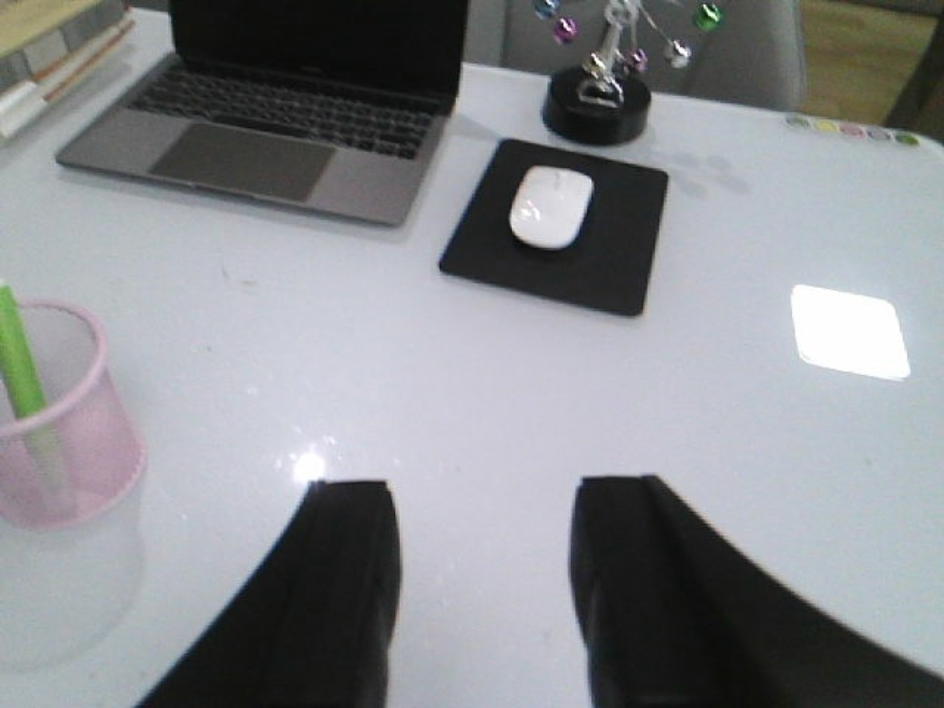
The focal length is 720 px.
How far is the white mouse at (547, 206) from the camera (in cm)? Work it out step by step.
Physical span ≈ 5.8 cm
Endpoints: (516, 196), (584, 218)
Span in pixels = √((584 - 516)² + (218 - 196)²) = 71 px
Depth = focal length × physical span / span in pixels = 720 × 5.8 / 71 = 58.8 cm
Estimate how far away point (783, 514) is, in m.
0.444
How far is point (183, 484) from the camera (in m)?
0.427
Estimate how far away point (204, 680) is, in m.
0.071
